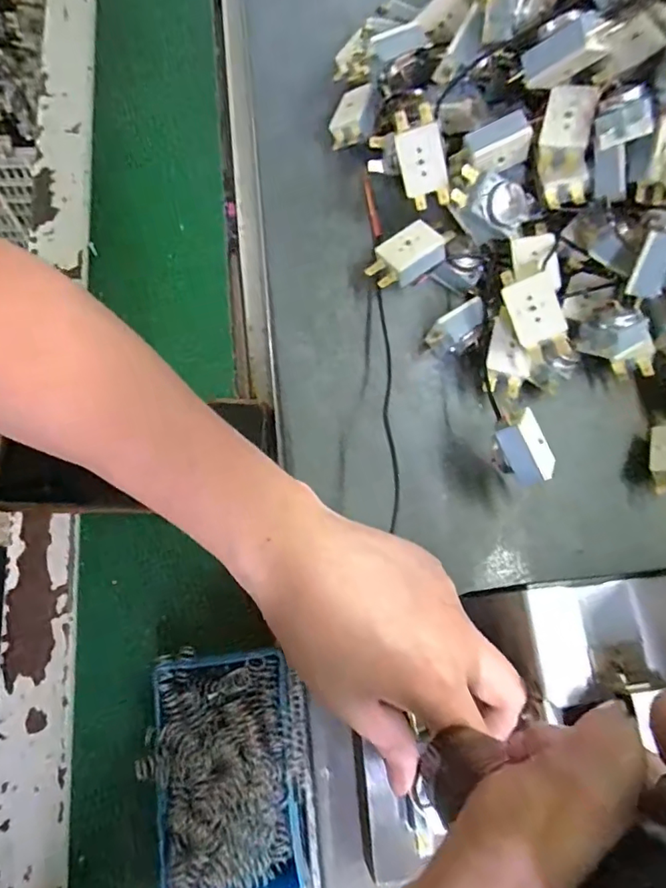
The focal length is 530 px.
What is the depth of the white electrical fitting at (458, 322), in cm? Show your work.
Edges: (425, 347), (484, 309)
Real span: about 4.7 cm
Apparent span = sqrt((484 - 425)^2 + (347 - 309)^2) = 70 px
Depth = focal length * real span / apparent span = 530 * 4.7 / 70 = 35.6 cm
